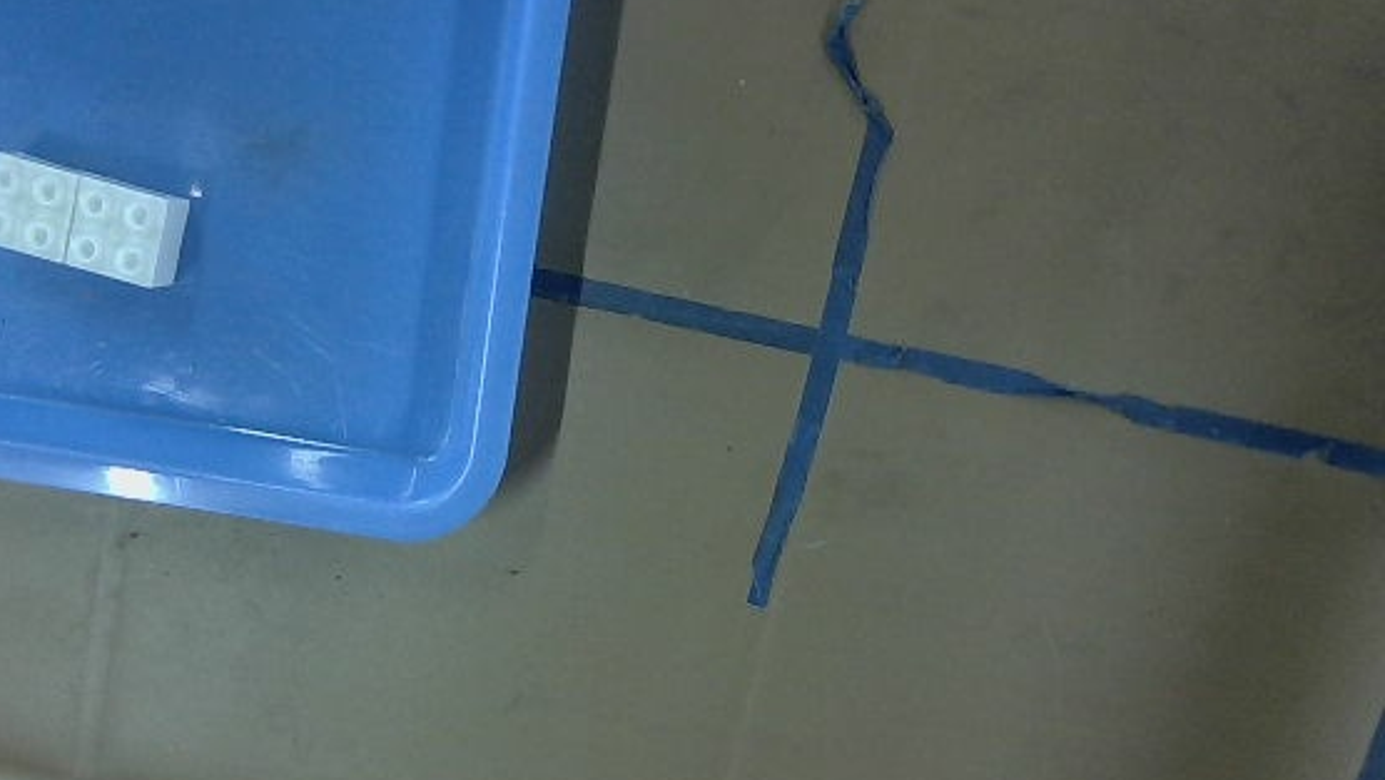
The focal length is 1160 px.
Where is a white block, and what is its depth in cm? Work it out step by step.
Pixel: (26, 208)
Edge pixels: (18, 250), (37, 162)
Size in pixels = sqrt((37 - 18)**2 + (250 - 162)**2) = 90 px
Physical size ~ 3.2 cm
Distance from the camera = focal length * physical size / size in pixels = 1160 * 3.2 / 90 = 41.2 cm
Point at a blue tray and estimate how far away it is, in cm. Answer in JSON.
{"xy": [292, 21], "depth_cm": 40.7}
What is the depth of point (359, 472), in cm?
42.7
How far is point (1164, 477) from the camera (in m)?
0.417
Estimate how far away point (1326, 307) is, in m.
0.403
